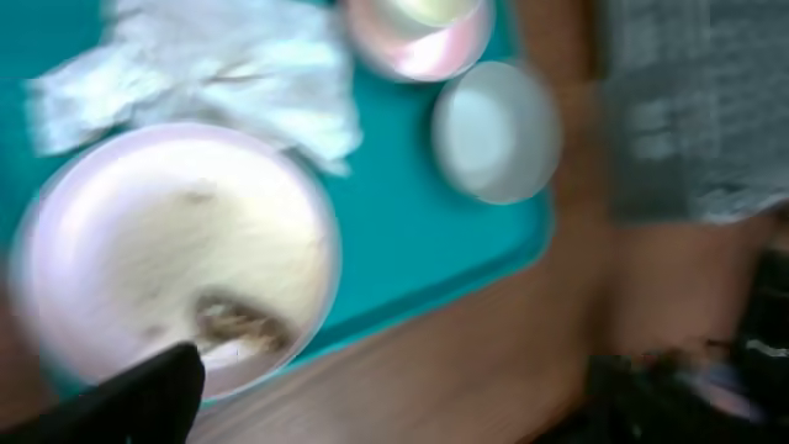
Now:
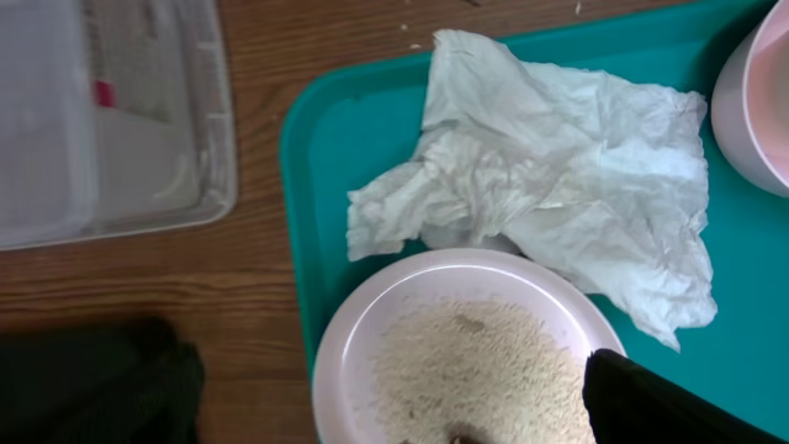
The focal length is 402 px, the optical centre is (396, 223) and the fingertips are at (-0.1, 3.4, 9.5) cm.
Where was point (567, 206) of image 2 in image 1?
[252, 76]
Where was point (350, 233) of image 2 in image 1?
[45, 124]
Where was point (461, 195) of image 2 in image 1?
[165, 71]
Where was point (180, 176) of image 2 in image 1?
out of view
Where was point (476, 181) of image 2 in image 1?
[176, 55]
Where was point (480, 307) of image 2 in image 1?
[206, 181]
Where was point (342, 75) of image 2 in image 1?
out of view
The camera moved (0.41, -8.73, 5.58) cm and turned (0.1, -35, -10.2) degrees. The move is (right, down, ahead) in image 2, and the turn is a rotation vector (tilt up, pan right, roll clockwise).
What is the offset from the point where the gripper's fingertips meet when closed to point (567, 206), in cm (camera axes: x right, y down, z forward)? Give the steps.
Same point in image 1: (252, 76)
Lens distortion: small
Corrected for the turn = (252, 76) rotated by (-0.1, 35, 10.2) degrees = (533, 77)
Shift in y = 77 - 206 = -129 px
Pixels from centre = 77 - 223 = -146 px
Depth = (focal length * move down - pixels from centre * move ahead) / shift = (402 * (-8.73) - (-146) * 5.58) / (-129) = (-3509.46 - (-814.68)) / (-129) = -2694.78 / (-129) = 20.9 cm
Right of the camera = (x - centre x) * depth / focal length = (567 - 396) * 20.9 / 402 = 8.9 cm
Down from the camera = (y - centre y) * depth / focal length = (206 - 223) * 20.9 / 402 = -0.9 cm
From the fingertips = (right, down, depth) - fingertips = (8.9, -0.9, 20.9) - (-0.1, 3.4, 9.5) = (9.0, -4.3, 11.4) cm
Between the fingers? no
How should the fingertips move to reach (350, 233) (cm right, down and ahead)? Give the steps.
Same point in image 1: (45, 124)
Lens distortion: small
Corrected for the turn = (45, 124) rotated by (-0.1, 35, 10.2) degrees = (368, 120)
Shift in y = 120 - 233 = -113 px
Pixels from centre = 120 - 223 = -103 px
Depth = (focal length * move down - pixels from centre * move ahead) / shift = (402 * (-8.73) - (-103) * 5.58) / (-113) = (-3509.46 - (-574.74)) / (-113) = -2934.72 / (-113) = 26.0 cm
Right of the camera = (x - centre x) * depth / focal length = (350 - 396) * 26.0 / 402 = -3.0 cm
Down from the camera = (y - centre y) * depth / focal length = (233 - 223) * 26.0 / 402 = 0.6 cm
From the fingertips = (right, down, depth) - fingertips = (-3.0, 0.6, 26.0) - (-0.1, 3.4, 9.5) = (-2.9, -2.8, 16.5) cm
Between the fingers? no
